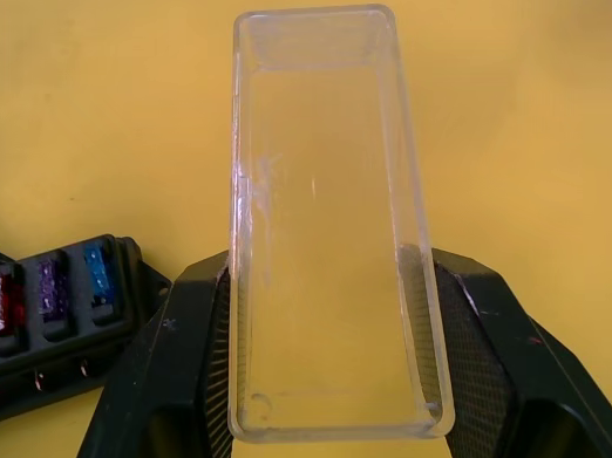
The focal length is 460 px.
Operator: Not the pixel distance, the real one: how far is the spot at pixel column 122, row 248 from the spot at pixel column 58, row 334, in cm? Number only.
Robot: 3.6
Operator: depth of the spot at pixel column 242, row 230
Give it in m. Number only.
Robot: 0.095
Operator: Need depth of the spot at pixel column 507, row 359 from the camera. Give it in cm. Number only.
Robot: 6.3
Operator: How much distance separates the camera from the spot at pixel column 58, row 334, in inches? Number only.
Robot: 5.4
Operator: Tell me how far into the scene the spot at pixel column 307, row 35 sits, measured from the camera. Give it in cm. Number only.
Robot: 11.5
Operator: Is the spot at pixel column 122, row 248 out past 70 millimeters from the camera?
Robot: yes
